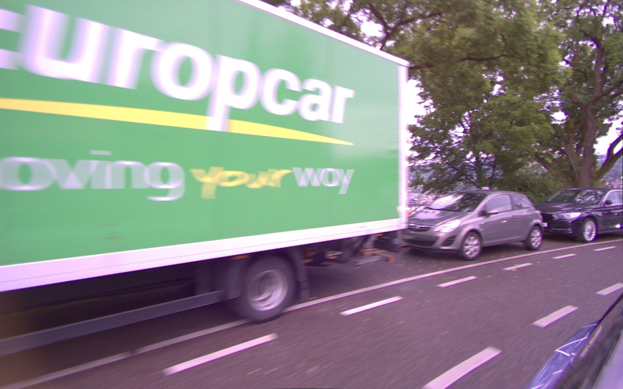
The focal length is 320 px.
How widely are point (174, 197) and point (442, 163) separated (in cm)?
1653

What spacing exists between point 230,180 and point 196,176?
33 cm

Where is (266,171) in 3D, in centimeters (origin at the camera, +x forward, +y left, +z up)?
(341, 43, 20)

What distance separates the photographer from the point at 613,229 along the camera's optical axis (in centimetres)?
971

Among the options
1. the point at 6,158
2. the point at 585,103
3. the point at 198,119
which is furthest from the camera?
the point at 585,103

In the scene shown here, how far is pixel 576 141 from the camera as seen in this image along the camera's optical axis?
19803mm

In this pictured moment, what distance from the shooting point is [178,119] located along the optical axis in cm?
285

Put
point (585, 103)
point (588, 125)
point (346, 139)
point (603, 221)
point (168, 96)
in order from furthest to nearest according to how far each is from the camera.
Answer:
point (588, 125) > point (585, 103) > point (603, 221) > point (346, 139) > point (168, 96)

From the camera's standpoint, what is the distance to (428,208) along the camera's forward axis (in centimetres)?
784

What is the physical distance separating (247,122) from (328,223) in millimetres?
1531

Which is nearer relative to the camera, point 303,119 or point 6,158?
point 6,158

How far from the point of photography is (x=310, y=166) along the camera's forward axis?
149 inches

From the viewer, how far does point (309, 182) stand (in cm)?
378

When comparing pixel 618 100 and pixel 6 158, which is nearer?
pixel 6 158

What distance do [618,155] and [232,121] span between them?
2323 cm

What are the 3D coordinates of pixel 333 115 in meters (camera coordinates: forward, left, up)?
(4.02, -0.33, 0.91)

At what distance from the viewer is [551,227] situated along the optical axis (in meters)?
9.75

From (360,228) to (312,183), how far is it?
3.29ft

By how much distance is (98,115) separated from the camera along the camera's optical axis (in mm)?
2476

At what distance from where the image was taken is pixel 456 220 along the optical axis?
6.84 metres

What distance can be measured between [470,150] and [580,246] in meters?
6.91

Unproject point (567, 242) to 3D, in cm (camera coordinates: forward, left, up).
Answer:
(888, -716, -137)

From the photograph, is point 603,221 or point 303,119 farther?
point 603,221
